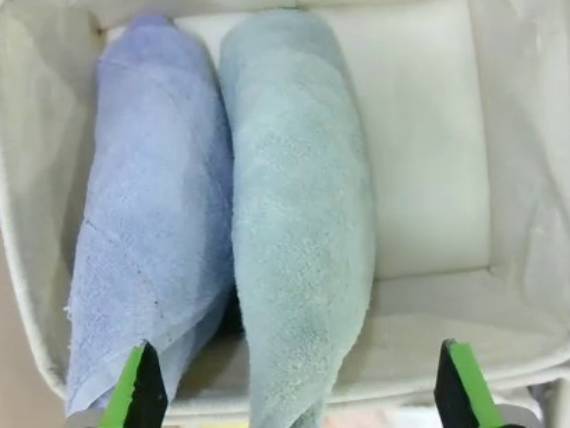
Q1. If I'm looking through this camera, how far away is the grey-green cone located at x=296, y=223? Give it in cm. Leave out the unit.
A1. 20.2

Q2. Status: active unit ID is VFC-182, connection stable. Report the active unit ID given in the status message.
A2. VFC-182

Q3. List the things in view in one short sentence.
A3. A lavender-blue rolled towel and a grey-green rolled towel lie in a white fabric-lined bin, with two black and green gripper fingers at the bottom edge.

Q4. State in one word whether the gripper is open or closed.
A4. Open

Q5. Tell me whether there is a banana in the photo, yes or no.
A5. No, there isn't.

